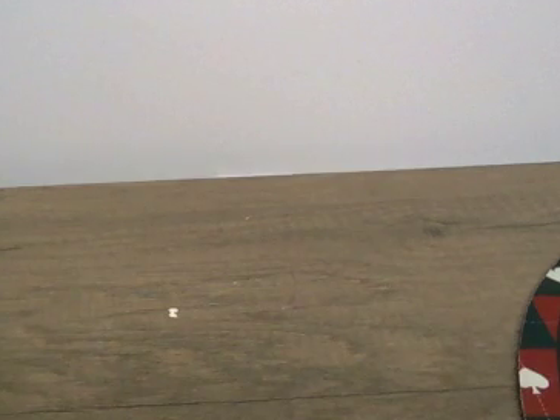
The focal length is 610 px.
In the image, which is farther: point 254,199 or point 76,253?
point 254,199

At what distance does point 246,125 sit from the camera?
48.0 cm

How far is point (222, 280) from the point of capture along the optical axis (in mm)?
345

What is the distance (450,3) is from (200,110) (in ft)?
0.63

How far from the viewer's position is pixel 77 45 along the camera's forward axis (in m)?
0.43

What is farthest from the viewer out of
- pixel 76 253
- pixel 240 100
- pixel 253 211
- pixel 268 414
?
pixel 240 100

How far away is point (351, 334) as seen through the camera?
305 millimetres

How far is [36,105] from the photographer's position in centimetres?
44.9

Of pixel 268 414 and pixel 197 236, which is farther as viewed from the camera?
pixel 197 236

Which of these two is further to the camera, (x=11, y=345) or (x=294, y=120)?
(x=294, y=120)

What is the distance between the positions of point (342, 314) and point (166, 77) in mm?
233

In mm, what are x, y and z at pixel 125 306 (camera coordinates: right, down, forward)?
(-84, 53, 320)

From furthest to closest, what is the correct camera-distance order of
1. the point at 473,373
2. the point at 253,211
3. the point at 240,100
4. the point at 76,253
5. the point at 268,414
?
1. the point at 240,100
2. the point at 253,211
3. the point at 76,253
4. the point at 473,373
5. the point at 268,414

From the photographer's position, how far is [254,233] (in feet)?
1.28

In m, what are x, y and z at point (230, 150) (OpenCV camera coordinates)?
(-0.041, -0.047, 0.490)

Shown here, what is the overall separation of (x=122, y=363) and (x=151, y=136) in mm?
236

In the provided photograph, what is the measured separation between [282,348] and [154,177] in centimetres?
24.4

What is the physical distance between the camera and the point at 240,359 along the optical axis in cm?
28.6

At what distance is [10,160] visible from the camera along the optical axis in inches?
18.51

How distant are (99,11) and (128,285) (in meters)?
0.20

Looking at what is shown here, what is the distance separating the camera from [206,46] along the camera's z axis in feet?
1.46

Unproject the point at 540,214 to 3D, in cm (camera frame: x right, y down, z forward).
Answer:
(17.1, 0.4, 41.9)

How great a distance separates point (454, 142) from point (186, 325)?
0.979ft
